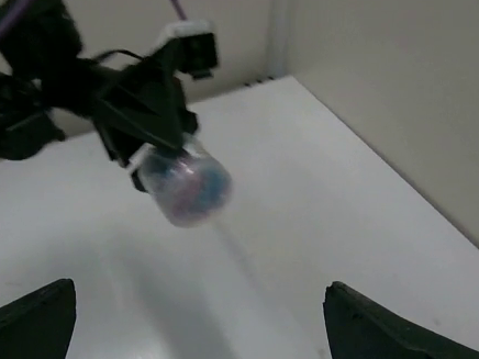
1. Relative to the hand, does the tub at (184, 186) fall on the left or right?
left
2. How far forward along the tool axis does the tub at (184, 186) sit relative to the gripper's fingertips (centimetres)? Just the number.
14.6
